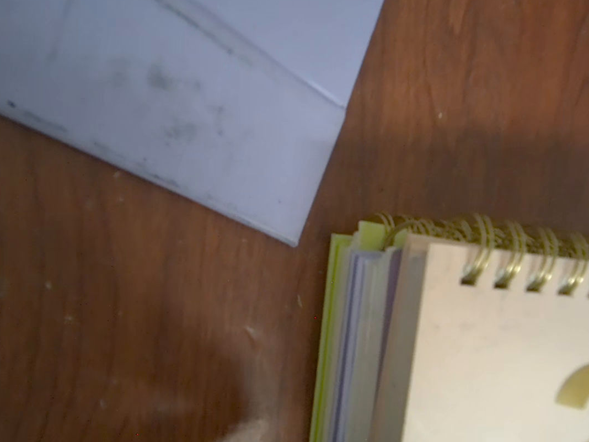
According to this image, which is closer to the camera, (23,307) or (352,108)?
(23,307)

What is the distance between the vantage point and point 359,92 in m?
0.118

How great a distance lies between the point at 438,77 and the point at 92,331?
12.8cm

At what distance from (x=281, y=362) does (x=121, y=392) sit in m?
0.044

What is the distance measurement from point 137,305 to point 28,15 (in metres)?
0.062

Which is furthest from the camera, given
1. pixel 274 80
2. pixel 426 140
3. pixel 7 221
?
pixel 426 140

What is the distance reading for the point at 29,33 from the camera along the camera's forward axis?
0.082 metres

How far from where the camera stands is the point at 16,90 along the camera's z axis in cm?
8.1

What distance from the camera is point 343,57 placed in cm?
11.2

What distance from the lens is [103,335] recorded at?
0.291 ft

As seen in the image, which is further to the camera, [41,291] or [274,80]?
[274,80]

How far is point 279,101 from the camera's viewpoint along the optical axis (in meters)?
0.104

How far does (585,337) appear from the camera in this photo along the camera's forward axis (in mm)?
92

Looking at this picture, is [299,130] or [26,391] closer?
[26,391]

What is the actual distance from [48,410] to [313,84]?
102 mm

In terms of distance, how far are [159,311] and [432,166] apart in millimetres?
99

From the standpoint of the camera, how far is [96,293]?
8.8 cm

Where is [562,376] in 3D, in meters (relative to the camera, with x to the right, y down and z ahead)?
(0.070, 0.038, 0.092)

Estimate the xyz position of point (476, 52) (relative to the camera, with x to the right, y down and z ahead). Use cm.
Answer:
(6.6, -5.6, 13.8)

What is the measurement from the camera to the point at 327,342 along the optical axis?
111 millimetres

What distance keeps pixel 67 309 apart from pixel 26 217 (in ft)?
0.068

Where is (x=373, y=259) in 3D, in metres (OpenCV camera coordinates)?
(0.021, 0.010, 0.099)

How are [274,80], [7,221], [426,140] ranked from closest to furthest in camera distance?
[7,221] < [274,80] < [426,140]
